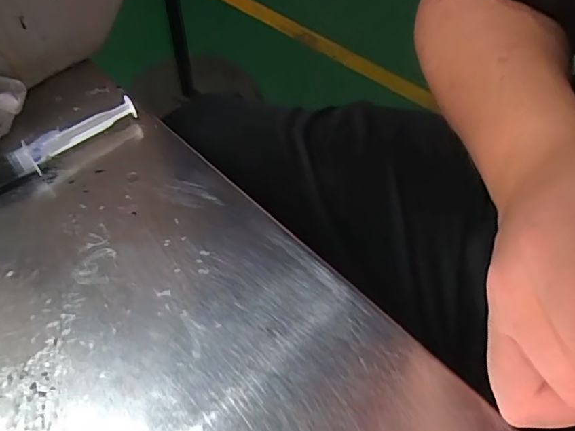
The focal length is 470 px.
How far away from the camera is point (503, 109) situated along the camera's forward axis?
25.7 cm

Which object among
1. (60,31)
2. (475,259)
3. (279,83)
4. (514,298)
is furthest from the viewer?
(279,83)

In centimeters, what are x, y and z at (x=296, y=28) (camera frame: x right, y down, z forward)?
(2.1, -61.3, 157.7)

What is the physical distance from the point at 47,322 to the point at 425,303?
278 millimetres

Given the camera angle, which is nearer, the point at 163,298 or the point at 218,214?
the point at 163,298

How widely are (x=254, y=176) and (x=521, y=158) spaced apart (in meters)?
0.201

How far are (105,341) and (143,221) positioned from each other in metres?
0.076

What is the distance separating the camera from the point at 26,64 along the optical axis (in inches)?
13.17

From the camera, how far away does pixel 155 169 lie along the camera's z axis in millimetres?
295

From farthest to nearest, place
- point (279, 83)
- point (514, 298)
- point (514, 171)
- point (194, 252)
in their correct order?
1. point (279, 83)
2. point (194, 252)
3. point (514, 171)
4. point (514, 298)

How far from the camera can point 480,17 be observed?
309 mm

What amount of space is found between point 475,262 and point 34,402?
12.66 inches

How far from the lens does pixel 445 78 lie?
0.310 m

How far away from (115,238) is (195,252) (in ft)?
0.163

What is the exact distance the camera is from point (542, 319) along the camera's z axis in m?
0.170

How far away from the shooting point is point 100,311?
0.788 ft

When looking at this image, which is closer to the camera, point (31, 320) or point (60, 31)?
point (31, 320)

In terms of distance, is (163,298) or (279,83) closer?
(163,298)

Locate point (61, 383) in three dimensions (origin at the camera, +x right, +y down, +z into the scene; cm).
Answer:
(-11.2, 8.3, 21.6)

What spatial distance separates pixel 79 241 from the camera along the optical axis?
26.3cm

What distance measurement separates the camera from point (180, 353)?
22.7 centimetres

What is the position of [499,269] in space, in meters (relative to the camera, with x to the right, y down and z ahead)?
(0.080, 0.021, 0.193)

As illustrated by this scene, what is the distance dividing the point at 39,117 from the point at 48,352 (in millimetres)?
177
